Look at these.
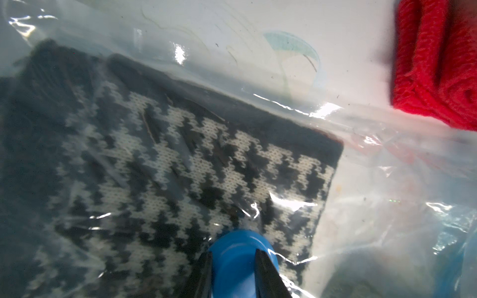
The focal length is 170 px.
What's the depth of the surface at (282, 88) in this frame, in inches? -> From the lens, the surface at (282, 88) is about 5.4 inches away.
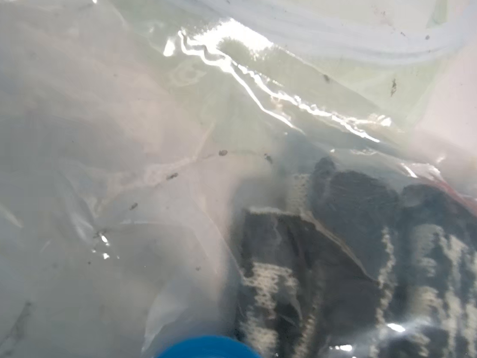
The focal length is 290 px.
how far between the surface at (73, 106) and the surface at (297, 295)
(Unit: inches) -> The surface at (297, 295) lies at a distance from the surface at (73, 106) of about 3.8 inches.
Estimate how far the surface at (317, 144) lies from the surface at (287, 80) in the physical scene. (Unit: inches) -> In the real scene, the surface at (287, 80) and the surface at (317, 144) are separated by 1.1 inches, point to point.
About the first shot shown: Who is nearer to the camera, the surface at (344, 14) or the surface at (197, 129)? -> Comparing the surface at (344, 14) with the surface at (197, 129), the nearer to the camera is the surface at (197, 129).
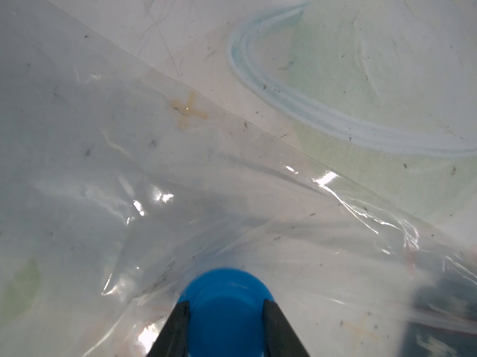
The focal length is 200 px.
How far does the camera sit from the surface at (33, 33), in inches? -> Seen from the camera, the surface at (33, 33) lies at a depth of 4.4 inches.
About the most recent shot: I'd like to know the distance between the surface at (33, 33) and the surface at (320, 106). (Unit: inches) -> The surface at (320, 106) lies at a distance from the surface at (33, 33) of about 7.3 inches.
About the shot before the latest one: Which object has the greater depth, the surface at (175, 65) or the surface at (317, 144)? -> When the surface at (175, 65) and the surface at (317, 144) are compared by camera distance, the farther is the surface at (317, 144).
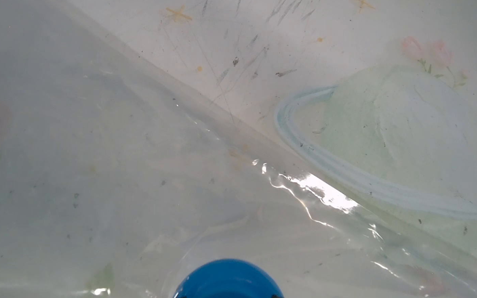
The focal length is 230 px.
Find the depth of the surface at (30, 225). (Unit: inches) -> The photo places the surface at (30, 225) at a depth of 5.6 inches.
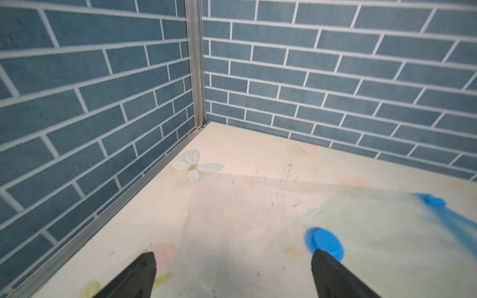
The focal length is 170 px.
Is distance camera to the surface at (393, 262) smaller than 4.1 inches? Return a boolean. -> false
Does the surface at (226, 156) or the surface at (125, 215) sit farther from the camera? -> In this photo, of the surface at (226, 156) and the surface at (125, 215), the more distant one is the surface at (226, 156).
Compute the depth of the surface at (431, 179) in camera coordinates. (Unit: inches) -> The camera is separated from the surface at (431, 179) by 16.1 inches.
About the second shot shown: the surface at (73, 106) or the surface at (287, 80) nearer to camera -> Of the surface at (73, 106) and the surface at (287, 80), nearest the camera position is the surface at (73, 106).
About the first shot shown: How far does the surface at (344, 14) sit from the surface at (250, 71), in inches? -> The 3D distance between the surface at (250, 71) and the surface at (344, 14) comes to 4.3 inches.
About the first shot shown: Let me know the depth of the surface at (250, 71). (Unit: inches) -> Looking through the camera, the surface at (250, 71) is about 5.2 inches away.
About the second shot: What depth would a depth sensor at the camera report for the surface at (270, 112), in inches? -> The estimated depth of the surface at (270, 112) from the camera is 4.9 inches.
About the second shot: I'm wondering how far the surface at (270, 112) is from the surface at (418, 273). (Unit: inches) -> The real-world distance between the surface at (418, 273) and the surface at (270, 112) is approximately 3.2 inches.
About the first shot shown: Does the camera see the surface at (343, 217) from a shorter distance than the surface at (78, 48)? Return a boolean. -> false
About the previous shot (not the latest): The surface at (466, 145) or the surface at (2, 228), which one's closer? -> Out of the surface at (2, 228) and the surface at (466, 145), closest to the camera is the surface at (2, 228).
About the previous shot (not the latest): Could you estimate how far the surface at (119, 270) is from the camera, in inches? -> The camera is separated from the surface at (119, 270) by 5.7 inches.
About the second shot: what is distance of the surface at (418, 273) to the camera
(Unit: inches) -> Relative to the camera, the surface at (418, 273) sits at a depth of 4.5 inches.
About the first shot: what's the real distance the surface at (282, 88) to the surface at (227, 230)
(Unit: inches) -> The surface at (227, 230) lies at a distance from the surface at (282, 88) of about 4.5 inches.
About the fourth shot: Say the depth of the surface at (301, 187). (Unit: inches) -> The range from the camera to the surface at (301, 187) is 7.5 inches.
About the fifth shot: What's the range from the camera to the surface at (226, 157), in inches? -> The range from the camera to the surface at (226, 157) is 16.4 inches.
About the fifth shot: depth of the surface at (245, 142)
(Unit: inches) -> The surface at (245, 142) sits 18.4 inches from the camera.
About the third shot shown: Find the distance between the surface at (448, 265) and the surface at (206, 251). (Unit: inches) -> The Euclidean distance from the surface at (448, 265) to the surface at (206, 251) measures 7.5 inches.
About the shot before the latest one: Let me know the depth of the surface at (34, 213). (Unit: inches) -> Measured from the camera, the surface at (34, 213) is 5.7 inches away.
